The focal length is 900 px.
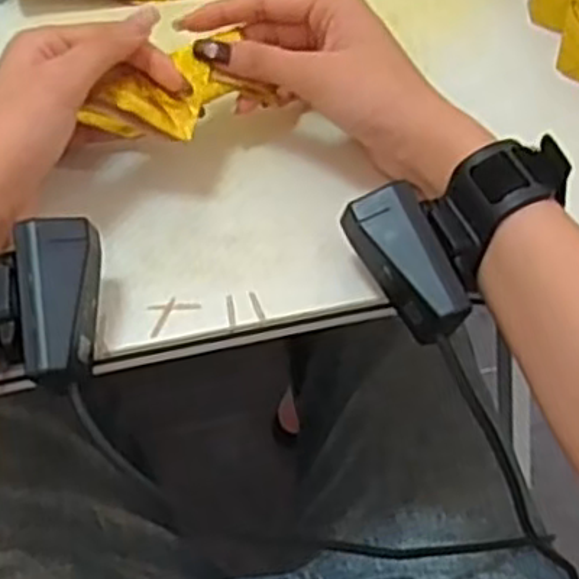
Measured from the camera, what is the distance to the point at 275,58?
43.5 cm

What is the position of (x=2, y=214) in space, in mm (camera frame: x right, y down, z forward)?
(-123, -32, 391)

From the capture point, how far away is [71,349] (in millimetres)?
366

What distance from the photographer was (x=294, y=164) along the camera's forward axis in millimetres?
472

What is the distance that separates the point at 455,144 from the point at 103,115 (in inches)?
6.38

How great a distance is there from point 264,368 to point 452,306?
788mm

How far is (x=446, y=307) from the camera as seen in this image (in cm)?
38.1

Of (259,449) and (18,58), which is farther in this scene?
(259,449)

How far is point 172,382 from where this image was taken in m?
1.16

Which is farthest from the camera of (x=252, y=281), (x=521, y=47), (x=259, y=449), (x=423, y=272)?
(x=259, y=449)

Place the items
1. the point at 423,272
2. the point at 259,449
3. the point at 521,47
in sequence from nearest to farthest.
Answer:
1. the point at 423,272
2. the point at 521,47
3. the point at 259,449

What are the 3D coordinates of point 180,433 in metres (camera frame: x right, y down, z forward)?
(-0.138, 0.182, 1.153)

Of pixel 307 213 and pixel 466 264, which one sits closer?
pixel 466 264

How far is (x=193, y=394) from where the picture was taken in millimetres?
1154

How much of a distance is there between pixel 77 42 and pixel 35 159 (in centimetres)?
5.9

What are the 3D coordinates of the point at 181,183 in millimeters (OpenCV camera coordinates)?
(-55, -55, 464)

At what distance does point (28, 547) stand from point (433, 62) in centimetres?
37.1

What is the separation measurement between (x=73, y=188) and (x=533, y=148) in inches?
8.82

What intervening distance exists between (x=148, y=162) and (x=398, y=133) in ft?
0.44

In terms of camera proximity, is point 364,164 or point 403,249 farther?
point 364,164

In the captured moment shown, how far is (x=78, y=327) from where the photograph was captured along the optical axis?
37.4 cm

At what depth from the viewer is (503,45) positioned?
52.5 centimetres

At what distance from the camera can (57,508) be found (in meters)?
0.57
